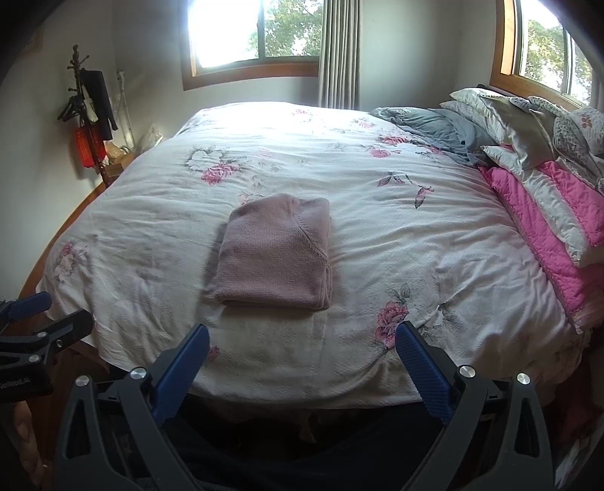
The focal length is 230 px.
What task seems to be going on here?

Folding laundry

Which of these two is further from the camera: the point at 259,195, the point at 376,309?

The point at 259,195.

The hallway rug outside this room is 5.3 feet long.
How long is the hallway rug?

5.3 feet

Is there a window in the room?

Yes, there is a window in the room.

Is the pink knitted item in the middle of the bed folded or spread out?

It is folded into a neat bundle.

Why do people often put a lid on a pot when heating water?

A lid keeps the heat in, so the water boils sooner.

For the point at 399,84 and the white floral bedspread located at 396,241, whose distance to the camera is larger?

The point at 399,84.

Guess how far the mauve knit garment located at 276,252 is from the lens. In cm, please.

43.0 cm.

